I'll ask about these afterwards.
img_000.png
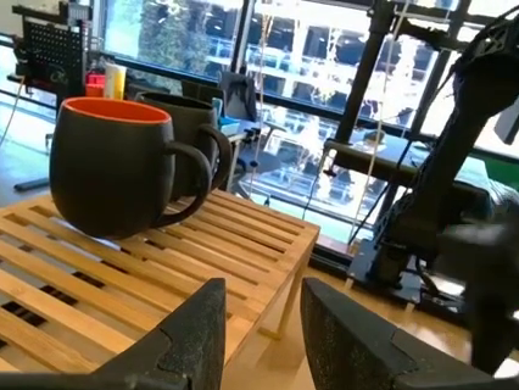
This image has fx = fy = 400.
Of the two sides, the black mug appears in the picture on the left.
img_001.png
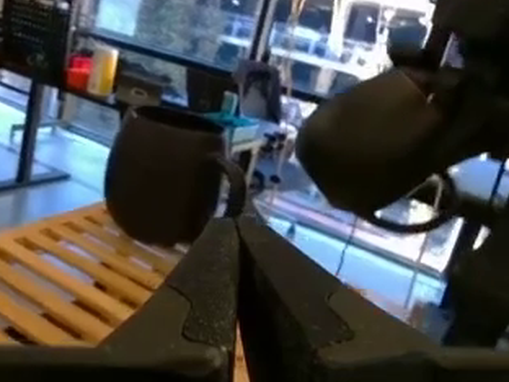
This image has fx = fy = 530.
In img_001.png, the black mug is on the left.
